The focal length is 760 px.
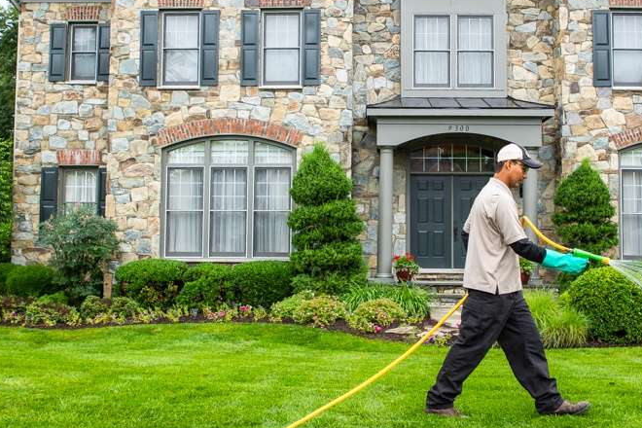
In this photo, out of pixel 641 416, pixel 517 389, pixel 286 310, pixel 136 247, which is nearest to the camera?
pixel 641 416

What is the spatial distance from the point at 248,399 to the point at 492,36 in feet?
33.6

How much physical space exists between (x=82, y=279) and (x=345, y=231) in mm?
4789

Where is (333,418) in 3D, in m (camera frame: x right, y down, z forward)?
(0.09, 1.41, 5.40)

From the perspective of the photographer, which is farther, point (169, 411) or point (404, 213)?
point (404, 213)

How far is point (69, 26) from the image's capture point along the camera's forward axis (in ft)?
50.5

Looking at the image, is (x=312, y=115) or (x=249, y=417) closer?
(x=249, y=417)

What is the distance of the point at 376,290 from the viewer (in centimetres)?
1238

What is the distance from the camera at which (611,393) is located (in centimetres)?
617

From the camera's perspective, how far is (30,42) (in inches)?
608

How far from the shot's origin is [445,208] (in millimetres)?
14471

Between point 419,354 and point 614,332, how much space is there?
2.72 meters

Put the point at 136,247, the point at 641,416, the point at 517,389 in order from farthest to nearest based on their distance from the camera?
the point at 136,247, the point at 517,389, the point at 641,416

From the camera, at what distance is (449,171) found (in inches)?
570

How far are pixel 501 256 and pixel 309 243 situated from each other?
7.44m

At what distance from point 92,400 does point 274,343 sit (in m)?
3.99

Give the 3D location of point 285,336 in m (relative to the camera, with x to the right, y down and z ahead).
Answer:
(-0.47, 1.62, 10.35)

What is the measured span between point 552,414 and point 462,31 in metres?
10.3

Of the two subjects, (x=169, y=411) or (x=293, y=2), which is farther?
(x=293, y=2)

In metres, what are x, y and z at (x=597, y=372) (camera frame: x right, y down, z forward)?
(2.66, 1.51, 7.31)

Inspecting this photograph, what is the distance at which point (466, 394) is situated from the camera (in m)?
6.21

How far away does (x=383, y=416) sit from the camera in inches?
215

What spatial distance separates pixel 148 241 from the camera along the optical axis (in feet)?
46.1
